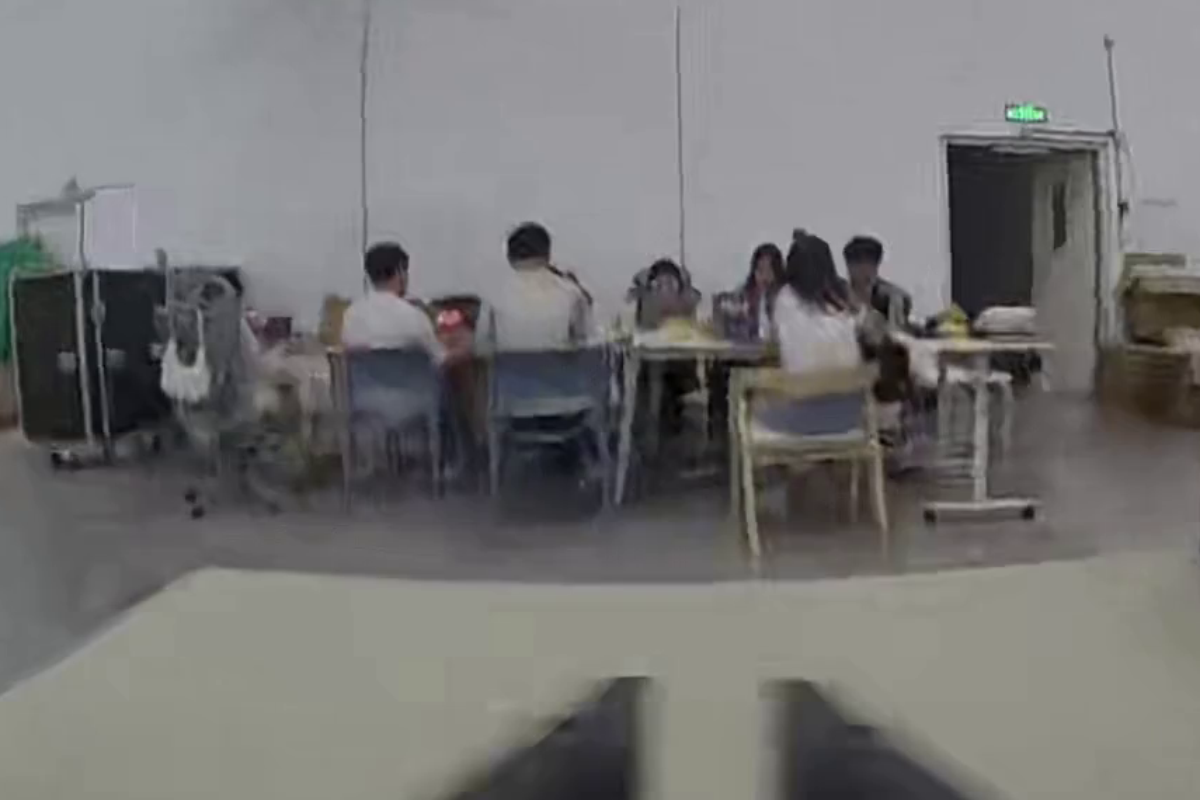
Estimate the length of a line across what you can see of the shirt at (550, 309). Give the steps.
True span ≈ 43.6 cm
Edge pixels: (484, 309), (590, 309)
Span in the image = 590 − 484 = 106 px
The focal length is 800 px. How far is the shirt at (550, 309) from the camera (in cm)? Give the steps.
Depth = focal length × true span ÷ span in the image = 800 × 43.6 ÷ 106 = 329.1 cm
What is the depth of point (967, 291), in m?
6.766
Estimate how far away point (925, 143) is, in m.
6.075
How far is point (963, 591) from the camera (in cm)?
129.7
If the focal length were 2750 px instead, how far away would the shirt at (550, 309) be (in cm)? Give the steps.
Depth = focal length × true span ÷ span in the image = 2750 × 43.6 ÷ 106 = 1131.1 cm
